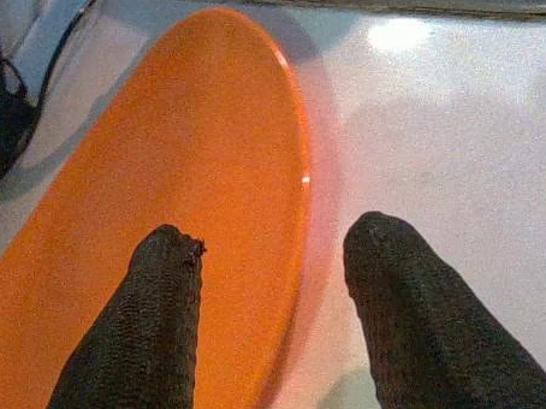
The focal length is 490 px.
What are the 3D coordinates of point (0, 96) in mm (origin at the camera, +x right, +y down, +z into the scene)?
(-258, -102, 443)

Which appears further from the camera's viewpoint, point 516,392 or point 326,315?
point 326,315

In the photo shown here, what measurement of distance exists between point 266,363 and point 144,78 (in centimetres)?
19.8

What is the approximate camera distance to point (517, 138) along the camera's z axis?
13.6 cm

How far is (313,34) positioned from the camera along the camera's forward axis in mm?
212

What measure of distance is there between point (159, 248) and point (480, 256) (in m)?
0.085

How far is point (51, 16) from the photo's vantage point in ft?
1.548

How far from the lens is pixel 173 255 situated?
0.086 metres

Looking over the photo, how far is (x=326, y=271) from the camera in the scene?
0.150 m

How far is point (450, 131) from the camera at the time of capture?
0.150 meters

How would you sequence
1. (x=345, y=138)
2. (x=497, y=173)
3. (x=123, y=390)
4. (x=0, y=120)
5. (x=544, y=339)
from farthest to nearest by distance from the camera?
(x=0, y=120)
(x=345, y=138)
(x=497, y=173)
(x=544, y=339)
(x=123, y=390)

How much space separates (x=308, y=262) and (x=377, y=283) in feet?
0.230

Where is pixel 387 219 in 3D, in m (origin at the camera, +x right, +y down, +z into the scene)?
(0.022, 0.003, 0.096)

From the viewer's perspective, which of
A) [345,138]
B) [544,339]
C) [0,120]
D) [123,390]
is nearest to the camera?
[123,390]

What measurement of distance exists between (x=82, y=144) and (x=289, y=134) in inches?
7.14

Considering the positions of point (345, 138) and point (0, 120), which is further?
point (0, 120)

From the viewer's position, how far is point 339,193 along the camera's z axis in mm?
163

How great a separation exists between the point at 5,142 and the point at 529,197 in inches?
18.04

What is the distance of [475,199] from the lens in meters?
0.136

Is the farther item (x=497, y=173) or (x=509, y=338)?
(x=497, y=173)

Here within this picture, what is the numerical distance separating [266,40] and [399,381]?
0.517ft

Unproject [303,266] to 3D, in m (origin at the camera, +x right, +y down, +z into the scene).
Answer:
(0.010, 0.020, 0.155)

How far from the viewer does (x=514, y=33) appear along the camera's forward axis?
0.483 ft
